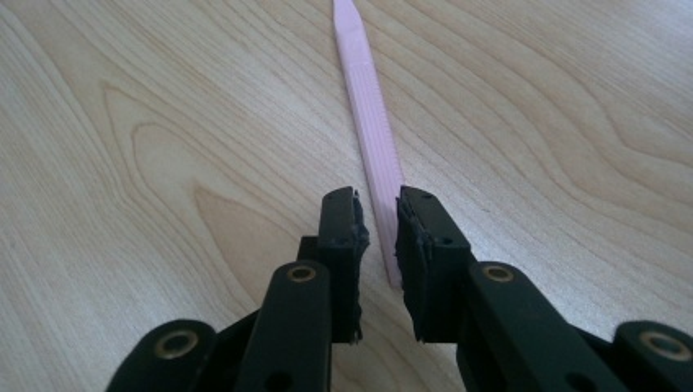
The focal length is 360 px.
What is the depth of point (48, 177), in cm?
14.7
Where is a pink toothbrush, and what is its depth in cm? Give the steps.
Pixel: (378, 152)
Edges: (360, 145), (391, 138)
Span in the image = √((391 − 360)² + (145 − 138)²) = 32 px
True span ≈ 1.2 cm
Distance = focal length × true span ÷ span in the image = 360 × 1.2 ÷ 32 = 13.5 cm
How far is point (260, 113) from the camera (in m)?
0.147
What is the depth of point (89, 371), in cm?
12.2
